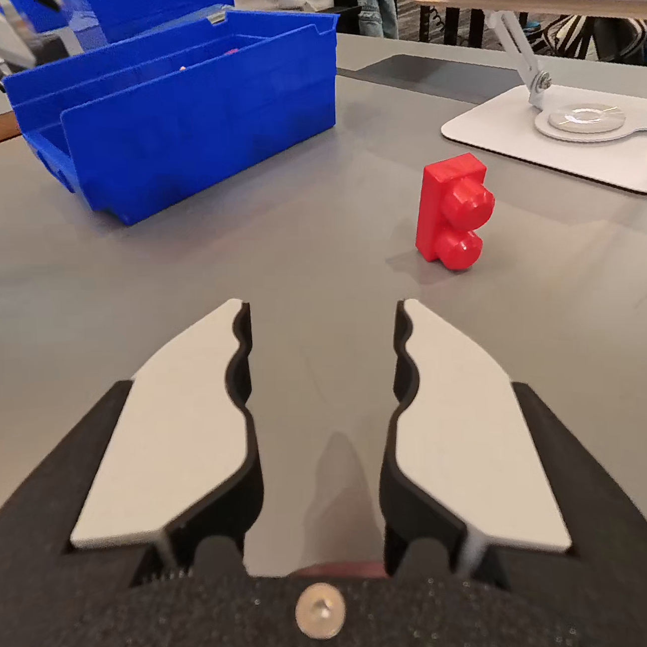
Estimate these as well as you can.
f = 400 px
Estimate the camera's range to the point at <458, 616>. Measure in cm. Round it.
5 centimetres
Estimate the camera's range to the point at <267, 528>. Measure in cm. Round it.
17 centimetres
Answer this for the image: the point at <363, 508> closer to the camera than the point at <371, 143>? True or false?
true
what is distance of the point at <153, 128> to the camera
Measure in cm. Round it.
34 centimetres
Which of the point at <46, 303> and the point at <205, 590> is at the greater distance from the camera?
the point at <46, 303>
